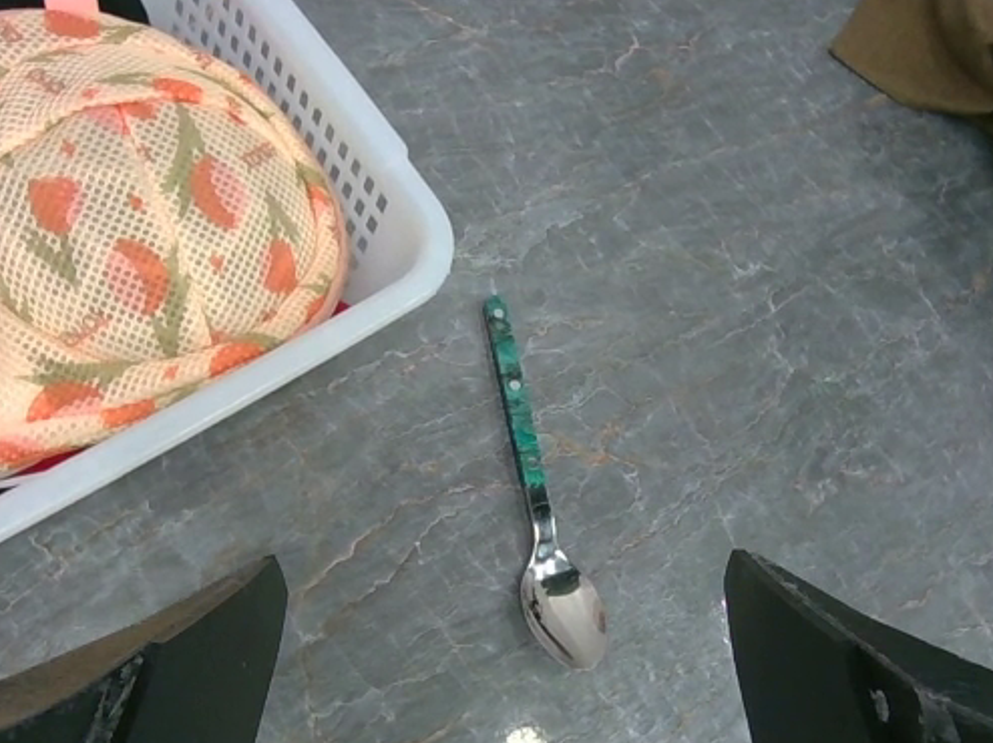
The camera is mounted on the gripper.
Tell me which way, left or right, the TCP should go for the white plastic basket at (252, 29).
Compared with the jaws, the white plastic basket is off to the left.
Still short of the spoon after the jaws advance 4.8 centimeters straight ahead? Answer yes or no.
Yes.
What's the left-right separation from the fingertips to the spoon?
The left/right displacement of the spoon relative to the tool tip is 2.8 centimeters right.
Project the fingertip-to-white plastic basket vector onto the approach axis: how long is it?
The along-axis distance from the fingertips to the white plastic basket works out to 30.6 centimeters.
